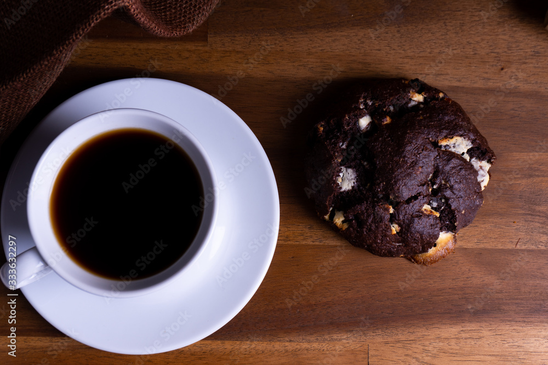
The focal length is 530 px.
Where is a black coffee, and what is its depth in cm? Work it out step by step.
Position in the image: (126, 203)
Endpoints: (68, 254), (186, 153)
Size in pixels = sqrt((186 - 68)^2 + (254 - 153)^2) = 155 px
Physical size ≈ 6.8 cm
Distance = focal length * physical size / size in pixels = 530 * 6.8 / 155 = 23.3 cm
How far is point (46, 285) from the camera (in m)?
0.24
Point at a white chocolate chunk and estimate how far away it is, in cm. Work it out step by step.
Position in the image: (456, 145)
Endpoints: (438, 140), (468, 149)
Size in pixels = sqrt((468 - 438)^2 + (149 - 140)^2) = 31 px
Physical size ≈ 1.5 cm
Distance = focal length * physical size / size in pixels = 530 * 1.5 / 31 = 25.6 cm
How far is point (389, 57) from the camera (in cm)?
28.3
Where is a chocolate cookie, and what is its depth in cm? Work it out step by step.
Position in the image: (398, 169)
Endpoints: (321, 121), (474, 216)
Size in pixels = sqrt((474 - 321)^2 + (216 - 121)^2) = 180 px
Physical size ≈ 8.8 cm
Distance = focal length * physical size / size in pixels = 530 * 8.8 / 180 = 25.9 cm
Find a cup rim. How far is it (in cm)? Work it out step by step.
Position in the image: (74, 144)
Endpoints: (61, 277), (175, 121)
Size in pixels = sqrt((175 - 61)^2 + (277 - 121)^2) = 193 px
Physical size ≈ 7.8 cm
Distance = focal length * physical size / size in pixels = 530 * 7.8 / 193 = 21.4 cm
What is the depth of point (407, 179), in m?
0.25
